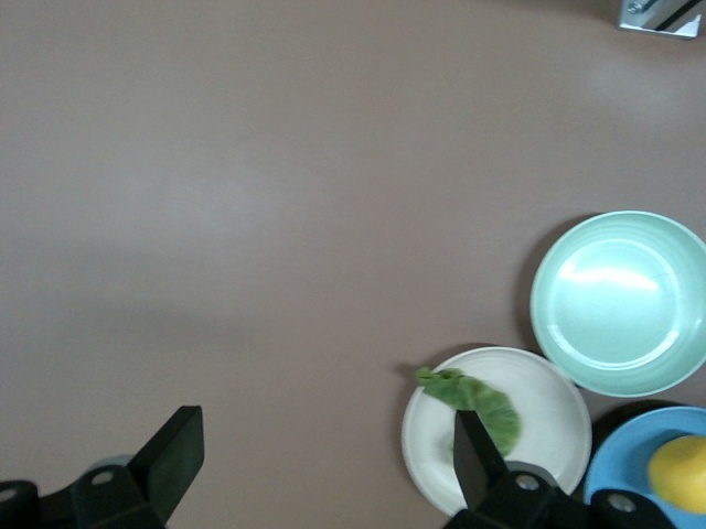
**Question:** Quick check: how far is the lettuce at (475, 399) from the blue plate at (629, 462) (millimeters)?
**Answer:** The real-world distance between the lettuce at (475, 399) and the blue plate at (629, 462) is approximately 184 millimeters.

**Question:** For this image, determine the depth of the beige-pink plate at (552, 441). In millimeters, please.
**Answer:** The estimated depth of the beige-pink plate at (552, 441) from the camera is 468 millimeters.

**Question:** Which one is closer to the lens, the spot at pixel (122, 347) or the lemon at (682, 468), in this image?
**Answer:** Looking at the spot at pixel (122, 347) and the lemon at (682, 468), the camera sits closer to the lemon at (682, 468).

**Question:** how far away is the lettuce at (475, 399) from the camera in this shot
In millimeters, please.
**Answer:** The distance between the camera and the lettuce at (475, 399) comes out to 455 millimeters.

